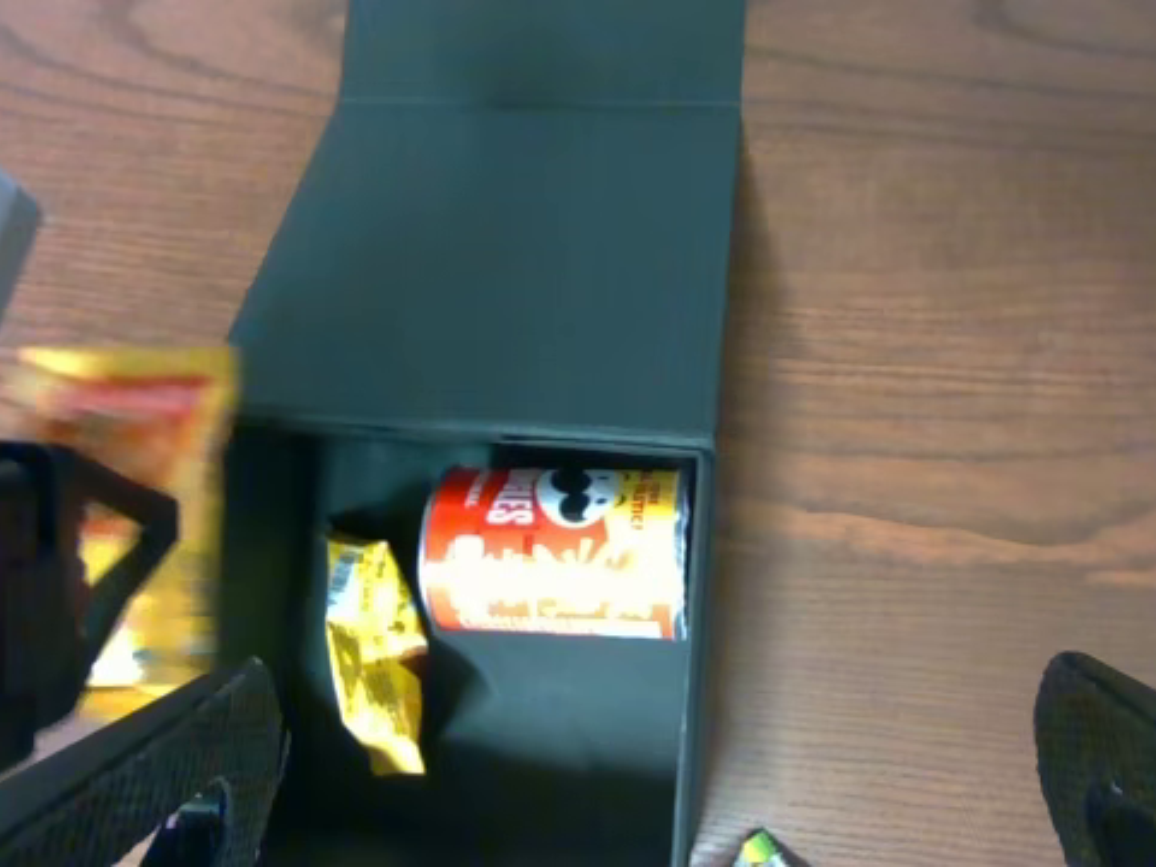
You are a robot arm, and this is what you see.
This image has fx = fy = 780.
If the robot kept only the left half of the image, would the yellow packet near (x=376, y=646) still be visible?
yes
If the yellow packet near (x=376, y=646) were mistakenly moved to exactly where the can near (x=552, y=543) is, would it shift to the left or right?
right
